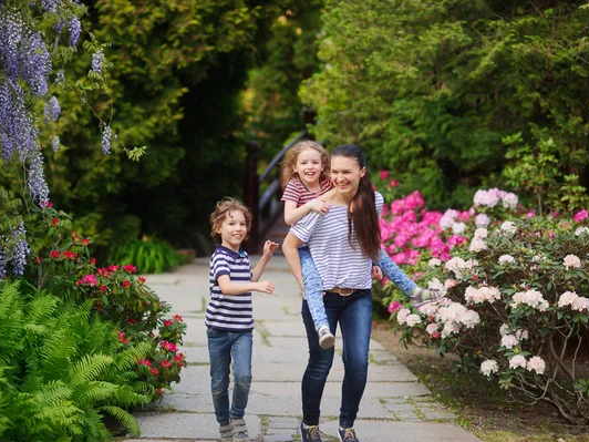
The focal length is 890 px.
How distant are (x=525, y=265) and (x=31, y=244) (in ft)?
9.95

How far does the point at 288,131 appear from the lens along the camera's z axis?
63.2 ft

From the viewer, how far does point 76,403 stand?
4367 mm

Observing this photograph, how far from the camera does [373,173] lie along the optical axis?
34.3 feet

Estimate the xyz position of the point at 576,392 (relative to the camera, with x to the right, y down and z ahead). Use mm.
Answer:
(1714, 1044, 5446)

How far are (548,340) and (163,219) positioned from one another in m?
8.37

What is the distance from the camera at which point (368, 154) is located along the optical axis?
34.7ft

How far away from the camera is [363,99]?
10.0 metres

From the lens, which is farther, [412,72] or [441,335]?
[412,72]

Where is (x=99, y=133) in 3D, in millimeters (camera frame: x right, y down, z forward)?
(-2462, -1102, 11240)

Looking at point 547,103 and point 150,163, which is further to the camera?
point 150,163

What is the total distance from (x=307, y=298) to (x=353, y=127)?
21.0ft

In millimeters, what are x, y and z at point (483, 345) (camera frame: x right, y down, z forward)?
(1177, 773, 5579)

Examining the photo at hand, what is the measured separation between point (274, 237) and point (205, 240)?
1.28 metres

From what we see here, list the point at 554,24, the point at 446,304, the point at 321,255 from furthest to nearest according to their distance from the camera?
1. the point at 554,24
2. the point at 446,304
3. the point at 321,255

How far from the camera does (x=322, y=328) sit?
4169 mm

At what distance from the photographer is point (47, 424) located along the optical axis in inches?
156

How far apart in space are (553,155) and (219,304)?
13.8 ft

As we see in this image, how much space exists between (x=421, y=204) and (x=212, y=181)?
5722 millimetres

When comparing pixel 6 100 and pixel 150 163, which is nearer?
pixel 6 100

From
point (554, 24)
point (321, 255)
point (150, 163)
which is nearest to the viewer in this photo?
point (321, 255)

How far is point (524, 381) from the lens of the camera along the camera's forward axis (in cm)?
541

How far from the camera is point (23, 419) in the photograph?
13.1ft
